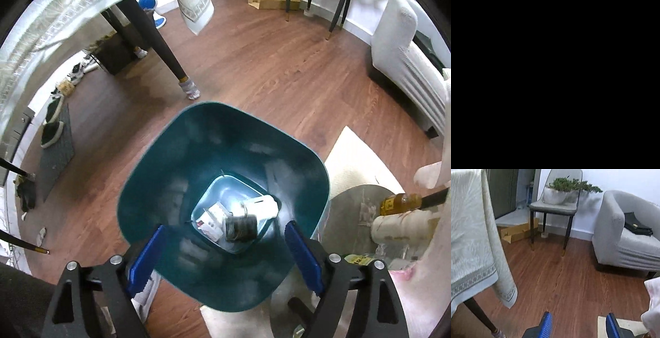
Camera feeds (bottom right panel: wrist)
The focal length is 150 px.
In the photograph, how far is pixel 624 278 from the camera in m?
1.145

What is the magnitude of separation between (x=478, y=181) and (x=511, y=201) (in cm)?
249.7

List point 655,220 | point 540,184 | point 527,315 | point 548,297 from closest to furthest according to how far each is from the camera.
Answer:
1. point 527,315
2. point 548,297
3. point 655,220
4. point 540,184

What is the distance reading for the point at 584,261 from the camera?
132.2 centimetres

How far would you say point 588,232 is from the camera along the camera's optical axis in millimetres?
1693

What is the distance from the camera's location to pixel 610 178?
1.359 m

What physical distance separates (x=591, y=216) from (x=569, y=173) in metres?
0.557

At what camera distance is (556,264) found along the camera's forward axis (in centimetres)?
123.7

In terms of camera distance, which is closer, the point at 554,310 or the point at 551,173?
the point at 554,310

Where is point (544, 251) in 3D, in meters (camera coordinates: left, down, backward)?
(0.108, -0.018, -1.411)

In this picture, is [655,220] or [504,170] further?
[504,170]

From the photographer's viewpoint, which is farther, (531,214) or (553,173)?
(553,173)

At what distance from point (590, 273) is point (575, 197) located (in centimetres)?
77.3

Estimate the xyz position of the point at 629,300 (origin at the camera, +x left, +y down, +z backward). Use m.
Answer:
(-0.524, 0.330, -0.919)

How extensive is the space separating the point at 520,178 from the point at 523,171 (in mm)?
162

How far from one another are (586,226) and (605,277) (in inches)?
29.41

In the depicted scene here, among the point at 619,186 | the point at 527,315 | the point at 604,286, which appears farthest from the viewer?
the point at 619,186

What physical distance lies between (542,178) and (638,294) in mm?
1522

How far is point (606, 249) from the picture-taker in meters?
1.061

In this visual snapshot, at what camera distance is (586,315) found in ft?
2.636

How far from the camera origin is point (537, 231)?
68.77 inches

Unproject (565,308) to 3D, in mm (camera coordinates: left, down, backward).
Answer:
(-55, 330, -840)

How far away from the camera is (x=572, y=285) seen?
3.378 feet
